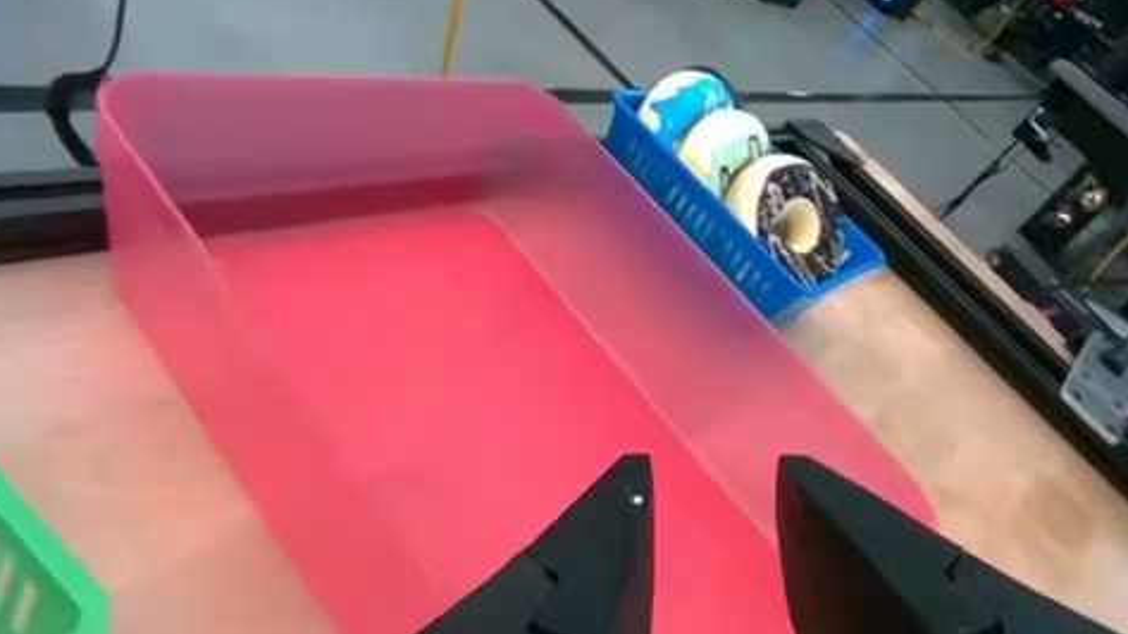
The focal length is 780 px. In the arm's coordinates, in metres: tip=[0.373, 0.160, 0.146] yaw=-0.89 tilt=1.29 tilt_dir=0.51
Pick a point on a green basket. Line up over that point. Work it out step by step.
Green basket: pixel (17, 599)
Spot straight below the gripper: below the image
Error right in the image ≈ -0.090 m
Error up in the image ≈ 0.014 m
Image right, in the arm's axes = (cos(yaw), sin(yaw)) = (cos(-0.89), sin(-0.89)) = (0.629, -0.777)
Image up, in the arm's axes = (-sin(yaw), cos(yaw)) = (0.777, 0.629)
Move = error right · image right + error up · image up = -0.090 · (0.629, -0.777) + 0.014 · (0.777, 0.629) = (-0.046, 0.079) m
New position = tip + move = (0.373, 0.160) + (-0.046, 0.079) = (0.327, 0.239) m
Length of the move = √((-0.046)² + 0.079²) = 0.091 m
Lined up before the move (within 0.02 m)? 0.091 ≥ 0.02, so no
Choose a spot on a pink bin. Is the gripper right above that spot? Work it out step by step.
Pink bin: pixel (439, 318)
Spot straight below the gripper: below the image
Error right in the image ≈ -0.027 m
Error up in the image ≈ 0.180 m
Image right, in the arm's axes = (cos(yaw), sin(yaw)) = (cos(-0.89), sin(-0.89)) = (0.629, -0.777)
Image up, in the arm's axes = (-sin(yaw), cos(yaw)) = (0.777, 0.629)
Move = error right · image right + error up · image up = -0.027 · (0.629, -0.777) + 0.180 · (0.777, 0.629) = (0.123, 0.134) m
New position = tip + move = (0.373, 0.160) + (0.123, 0.134) = (0.496, 0.294) m
Length of the move = √(0.123² + 0.134²) = 0.182 m
Lined up (within 0.02 m)? 0.182 ≥ 0.02, so no
